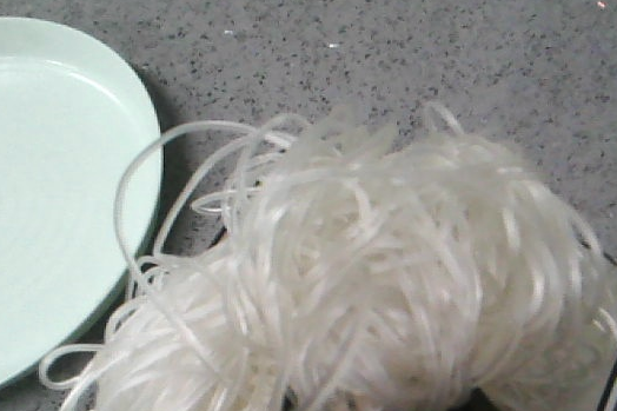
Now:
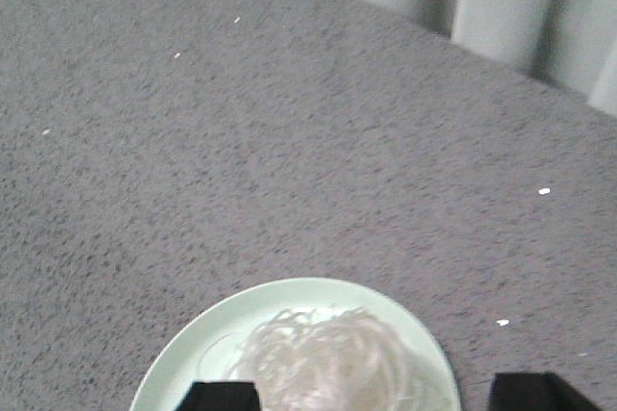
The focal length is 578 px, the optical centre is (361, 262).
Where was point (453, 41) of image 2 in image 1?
out of view
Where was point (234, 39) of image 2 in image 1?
out of view
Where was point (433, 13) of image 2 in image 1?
out of view
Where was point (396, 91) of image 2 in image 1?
out of view
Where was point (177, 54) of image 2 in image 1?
out of view
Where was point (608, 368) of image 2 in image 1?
[349, 56]
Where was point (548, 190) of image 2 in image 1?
out of view
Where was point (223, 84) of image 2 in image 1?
out of view
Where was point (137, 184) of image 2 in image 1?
out of view
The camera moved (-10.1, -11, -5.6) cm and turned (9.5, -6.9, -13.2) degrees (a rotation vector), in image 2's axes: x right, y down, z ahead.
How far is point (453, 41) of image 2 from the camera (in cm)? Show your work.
Same point in image 1: out of view, so can't triangulate
Depth ≈ 52.8 cm
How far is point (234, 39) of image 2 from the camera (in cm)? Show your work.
Same point in image 1: out of view, so can't triangulate
Depth ≈ 54.2 cm
